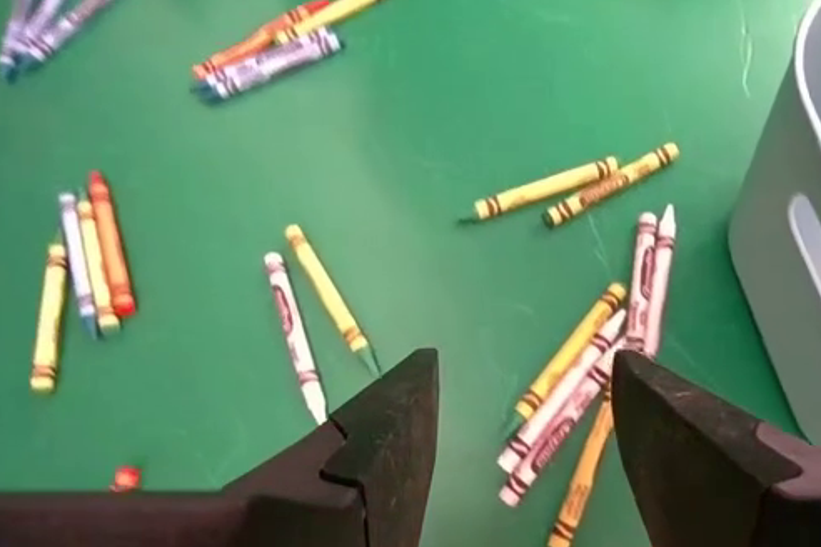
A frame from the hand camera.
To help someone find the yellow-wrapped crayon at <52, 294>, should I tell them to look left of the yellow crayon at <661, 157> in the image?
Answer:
yes
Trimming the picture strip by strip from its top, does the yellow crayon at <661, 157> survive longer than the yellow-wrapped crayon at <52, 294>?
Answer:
no
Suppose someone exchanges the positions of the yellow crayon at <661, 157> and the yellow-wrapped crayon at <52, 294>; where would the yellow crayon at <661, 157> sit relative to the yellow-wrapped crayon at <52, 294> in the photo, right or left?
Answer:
left
